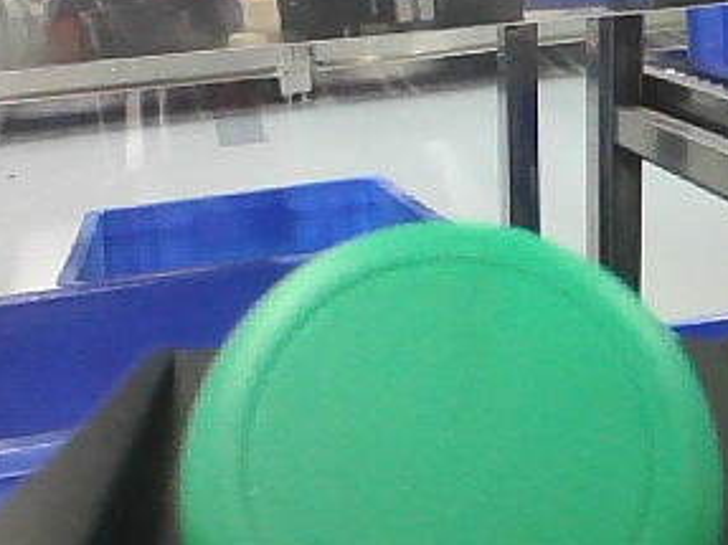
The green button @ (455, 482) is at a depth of 8.3 cm.
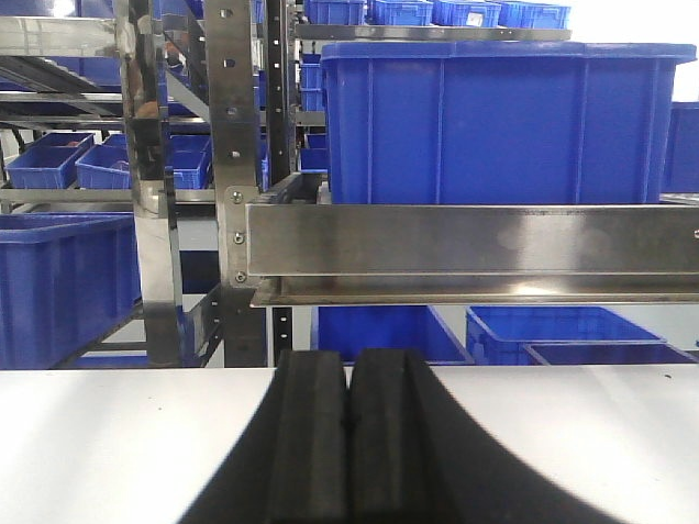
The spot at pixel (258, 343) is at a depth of 71.0 cm.
